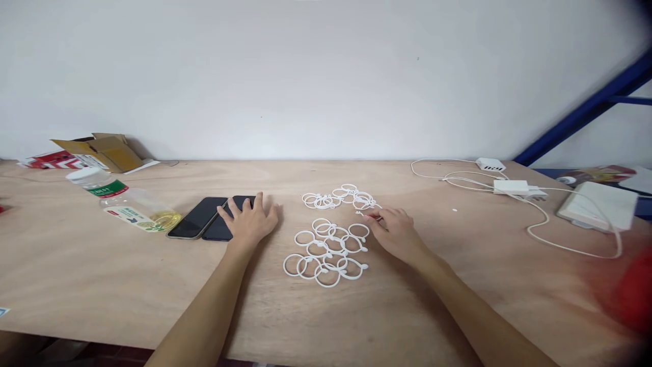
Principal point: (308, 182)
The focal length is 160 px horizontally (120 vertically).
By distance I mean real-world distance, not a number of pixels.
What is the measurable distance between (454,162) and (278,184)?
2.117ft

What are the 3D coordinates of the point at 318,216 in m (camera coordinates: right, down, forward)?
(0.024, 0.109, 0.380)

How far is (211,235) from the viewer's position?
34.5 cm

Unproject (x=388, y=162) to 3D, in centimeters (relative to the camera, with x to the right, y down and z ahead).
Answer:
(30.1, -9.8, 59.0)

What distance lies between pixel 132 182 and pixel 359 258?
2.543ft

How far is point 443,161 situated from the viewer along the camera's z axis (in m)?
0.58

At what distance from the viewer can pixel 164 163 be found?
68.1cm

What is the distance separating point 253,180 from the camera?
0.53 m

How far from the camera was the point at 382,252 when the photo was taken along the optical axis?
0.973 feet

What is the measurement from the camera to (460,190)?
1.464 ft

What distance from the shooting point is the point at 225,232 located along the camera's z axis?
1.146 feet

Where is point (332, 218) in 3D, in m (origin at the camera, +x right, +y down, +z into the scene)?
(0.056, 0.115, 0.372)

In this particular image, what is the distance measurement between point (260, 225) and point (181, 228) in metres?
0.25

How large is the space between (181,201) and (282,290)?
39.8 cm

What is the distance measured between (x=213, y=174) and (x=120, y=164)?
0.37m

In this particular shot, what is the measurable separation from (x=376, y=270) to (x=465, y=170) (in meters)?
0.55

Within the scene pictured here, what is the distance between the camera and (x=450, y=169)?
0.54 m

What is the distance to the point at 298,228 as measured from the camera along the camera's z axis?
13.91 inches
